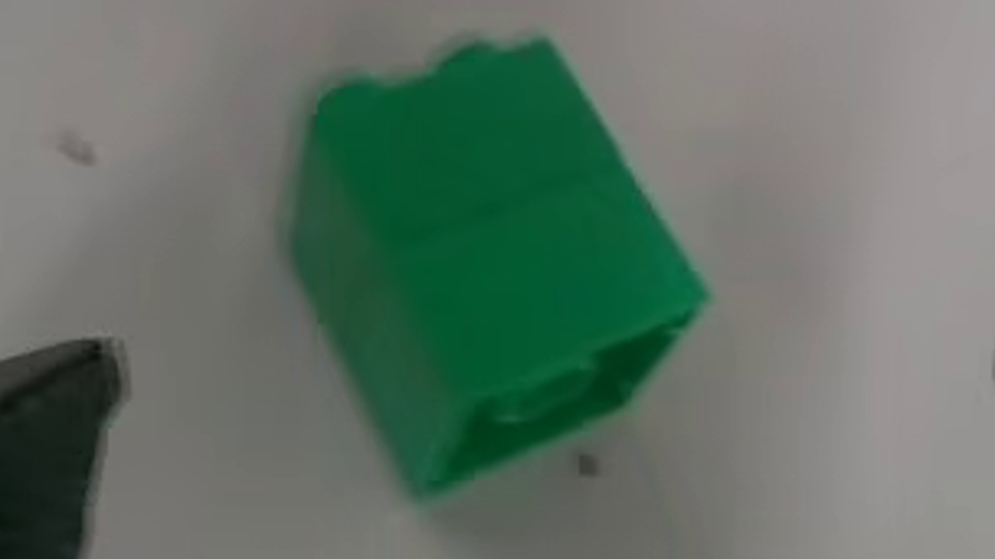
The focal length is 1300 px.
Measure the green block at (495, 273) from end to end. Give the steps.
Physical span ≈ 4.6 cm
Endpoints: (395, 84), (575, 425)
Span in pixels = sqrt((575 - 395)^2 + (425 - 84)^2) = 386 px
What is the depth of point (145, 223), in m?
0.162
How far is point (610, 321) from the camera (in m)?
0.135
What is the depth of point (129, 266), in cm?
15.9
